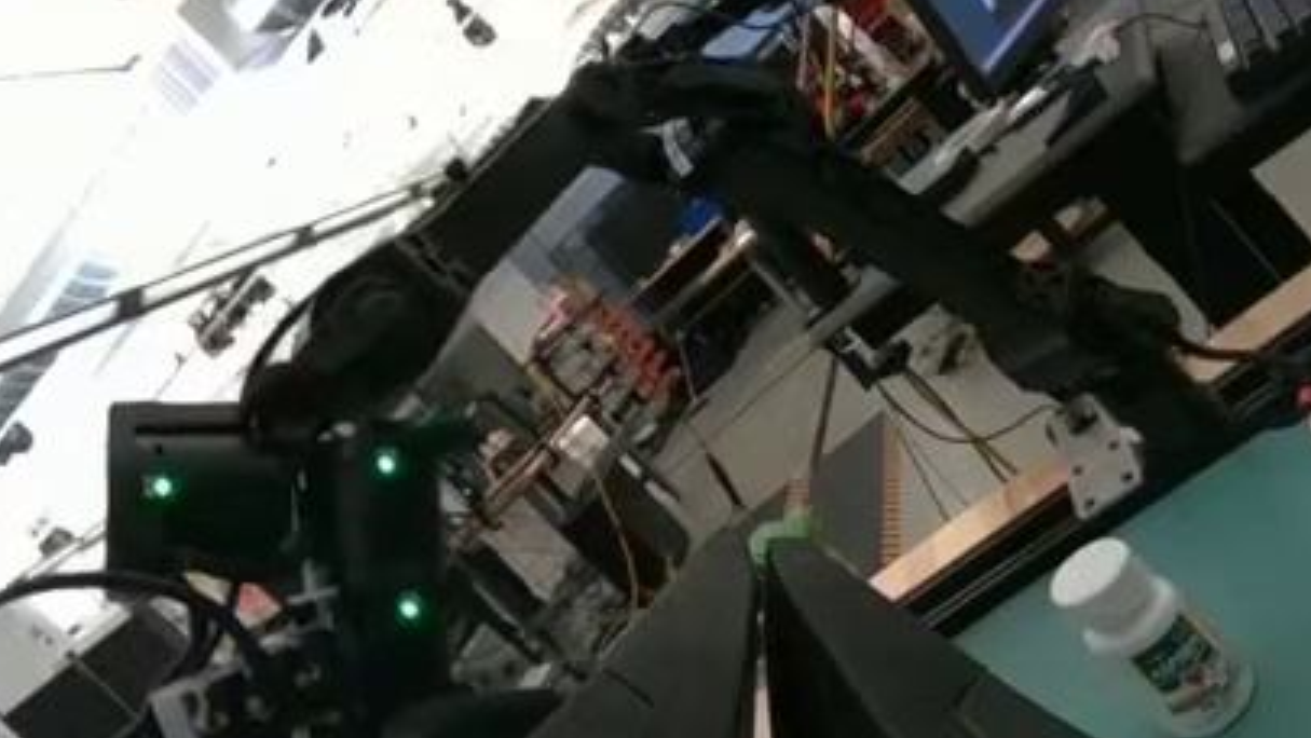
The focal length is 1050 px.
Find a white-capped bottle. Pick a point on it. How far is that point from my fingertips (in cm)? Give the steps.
Where the fingertips would meet: pixel (760, 581), depth: about 11.0 cm
White-capped bottle: pixel (1160, 645), depth: about 48.2 cm
Ahead = object depth - fingertip depth = 48.2 - 11.0 = 37.2 cm
Right of the fingertips: about 22.0 cm
Down from the fingertips: about 9.5 cm
Straight-line distance = sqrt(ahead^2 + right^2 + down^2) = sqrt(37.2^2 + 22.0^2 + 9.5^2) = 44.3 cm
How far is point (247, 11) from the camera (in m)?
3.63
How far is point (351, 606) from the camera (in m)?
0.41
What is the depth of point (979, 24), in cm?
98.0
